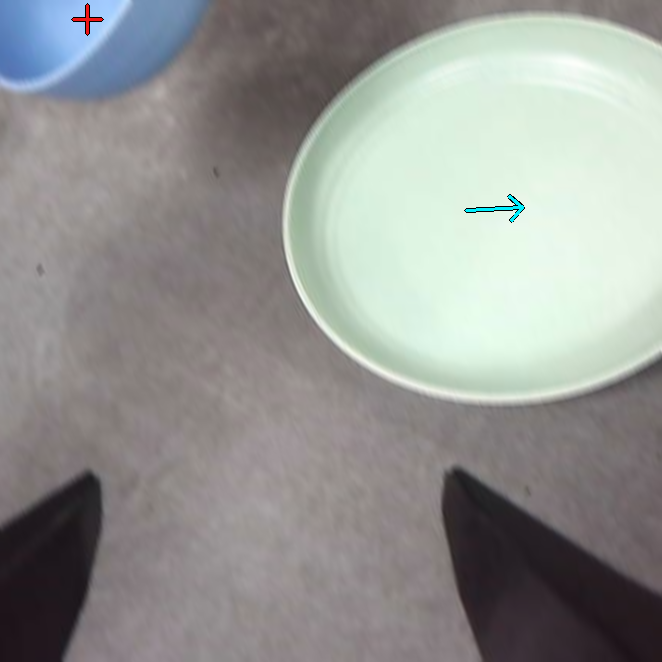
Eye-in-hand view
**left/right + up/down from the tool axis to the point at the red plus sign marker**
left 9.4 cm, up 8.9 cm

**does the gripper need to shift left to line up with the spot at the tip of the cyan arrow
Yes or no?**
no

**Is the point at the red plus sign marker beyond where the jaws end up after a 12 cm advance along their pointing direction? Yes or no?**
yes

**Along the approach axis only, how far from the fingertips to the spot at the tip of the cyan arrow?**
about 22.9 cm

